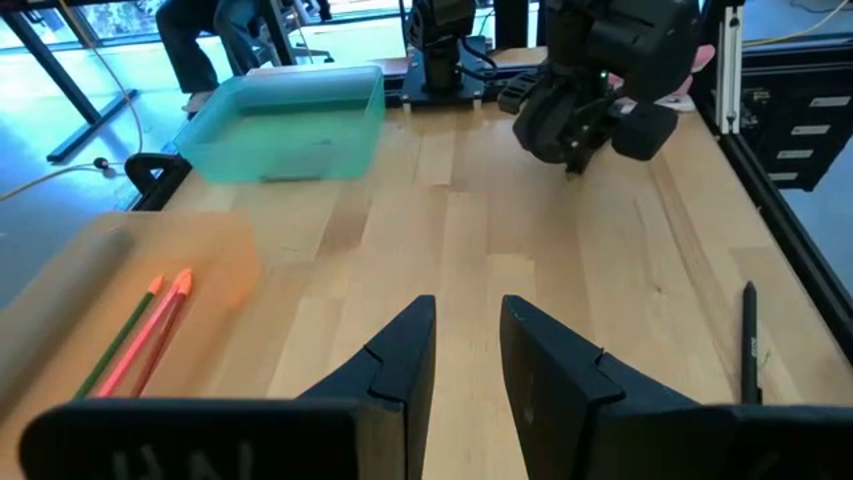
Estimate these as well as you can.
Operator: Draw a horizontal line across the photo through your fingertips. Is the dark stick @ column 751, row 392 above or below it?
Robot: The dark stick @ column 751, row 392 appears below the fingertips in the photo.
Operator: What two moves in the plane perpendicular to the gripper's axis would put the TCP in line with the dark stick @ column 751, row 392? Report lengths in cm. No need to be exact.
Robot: Shift 23 centimeters right and 16 centimeters down.
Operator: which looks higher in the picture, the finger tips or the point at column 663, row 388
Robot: In the picture, the finger tips appear higher than the point at column 663, row 388.
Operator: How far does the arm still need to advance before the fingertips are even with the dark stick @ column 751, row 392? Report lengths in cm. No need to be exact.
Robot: 17 centimeters ahead.
